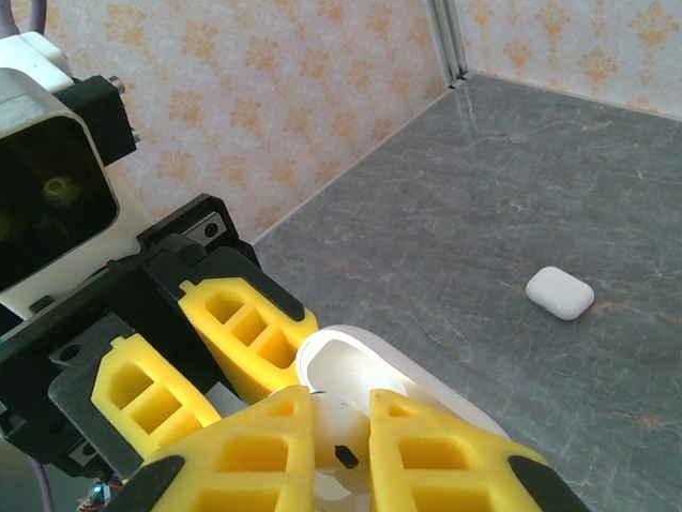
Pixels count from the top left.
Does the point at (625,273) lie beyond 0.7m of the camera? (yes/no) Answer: No
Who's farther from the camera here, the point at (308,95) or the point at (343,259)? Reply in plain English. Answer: The point at (308,95) is the farther one.
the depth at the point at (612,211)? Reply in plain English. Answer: It's about 0.474m away.
